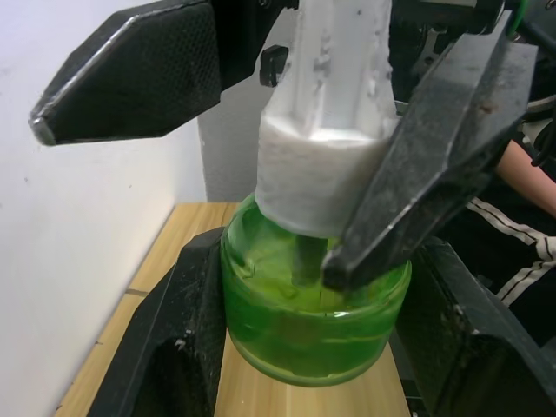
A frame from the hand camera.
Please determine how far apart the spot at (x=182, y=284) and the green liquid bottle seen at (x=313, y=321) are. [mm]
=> 26
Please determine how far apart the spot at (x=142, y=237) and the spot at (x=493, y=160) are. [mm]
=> 442
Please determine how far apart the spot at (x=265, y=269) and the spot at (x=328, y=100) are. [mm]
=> 33
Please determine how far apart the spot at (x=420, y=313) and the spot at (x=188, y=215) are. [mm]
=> 516
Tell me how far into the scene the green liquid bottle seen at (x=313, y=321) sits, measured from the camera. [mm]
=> 63
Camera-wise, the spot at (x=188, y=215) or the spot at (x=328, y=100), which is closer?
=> spot at (x=328, y=100)
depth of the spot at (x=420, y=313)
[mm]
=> 70
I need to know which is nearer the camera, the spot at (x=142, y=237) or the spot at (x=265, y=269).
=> spot at (x=265, y=269)
